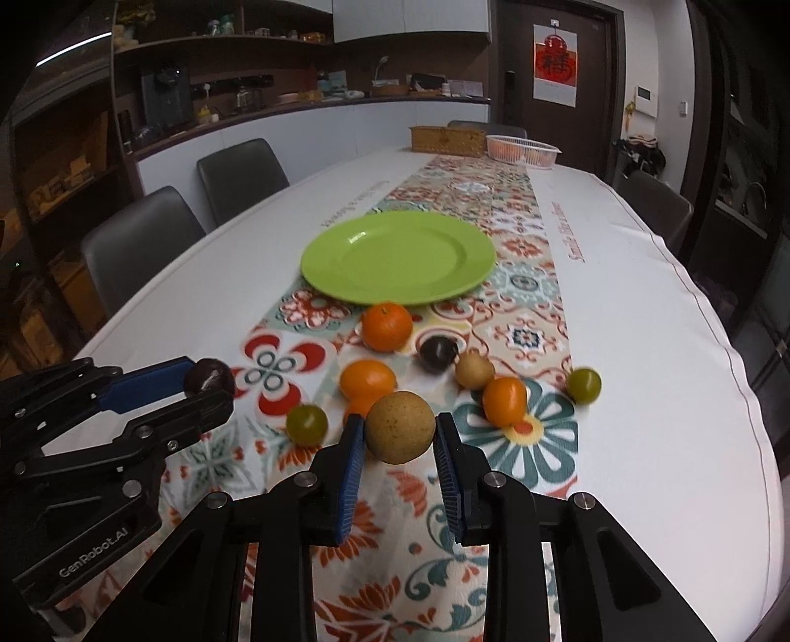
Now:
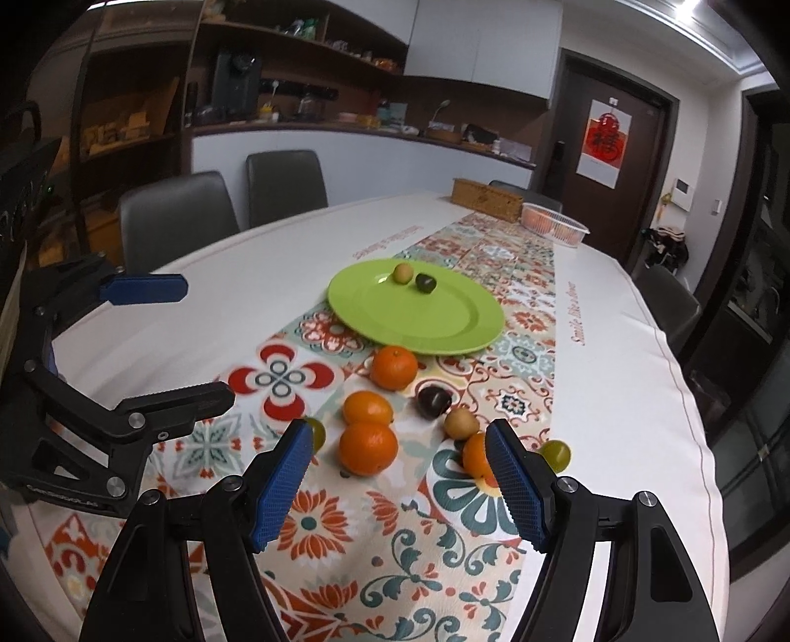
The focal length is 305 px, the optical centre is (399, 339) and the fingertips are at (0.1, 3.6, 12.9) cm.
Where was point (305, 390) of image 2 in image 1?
[298, 376]
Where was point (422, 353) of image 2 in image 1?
[415, 304]
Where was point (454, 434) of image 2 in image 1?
[469, 384]
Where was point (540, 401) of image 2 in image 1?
[554, 328]
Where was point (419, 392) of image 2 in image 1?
[420, 347]
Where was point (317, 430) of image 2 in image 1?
[319, 416]
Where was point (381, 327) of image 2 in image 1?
[365, 288]
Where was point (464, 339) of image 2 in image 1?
[456, 279]
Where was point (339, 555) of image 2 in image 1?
[372, 550]
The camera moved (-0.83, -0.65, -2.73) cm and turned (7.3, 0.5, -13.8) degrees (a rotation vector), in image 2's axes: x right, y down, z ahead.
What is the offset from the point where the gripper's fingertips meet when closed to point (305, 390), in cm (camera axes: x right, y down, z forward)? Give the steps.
Same point in image 1: (298, 376)
Lens distortion: small
Without the rotation = (298, 376) rotated by (-7.3, -0.5, 13.8) degrees = (282, 390)
Disparity in x = 282 - 305 = -23 px
Pixels from centre = 282 - 399 = -117 px
Depth = (focal length * move right - pixels from centre * move ahead) / disparity = (305 * (-0.83) - (-117) * (-2.73)) / (-23) = (-253.15 - 319.41) / (-23) = -572.56 / (-23) = 24.9 cm
Right of the camera ~ -8.0 cm
Down from the camera ~ 4.3 cm
Offset = (right, down, depth) - fingertips = (-8.0, 4.3, 24.9) - (0.1, 3.6, 12.9) = (-8.1, 0.7, 12.0) cm
Between the fingers? no
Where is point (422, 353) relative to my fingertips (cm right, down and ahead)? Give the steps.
Same point in image 1: (415, 304)
Lens distortion: small
Without the rotation = (415, 304) rotated by (-7.3, -0.5, 13.8) degrees = (415, 347)
Disparity in x = 415 - 422 = -7 px, too small to triangulate
Depth by eye ~ 28.6 cm
Right of the camera = (x - centre x) * depth / focal length = (422 - 399) * 28.6 / 305 = 2.2 cm
Down from the camera = (y - centre y) * depth / focal length = (353 - 339) * 28.6 / 305 = 1.3 cm
Offset = (right, down, depth) - fingertips = (2.2, 1.3, 28.6) - (0.1, 3.6, 12.9) = (2.1, -2.3, 15.7) cm
Between the fingers? no
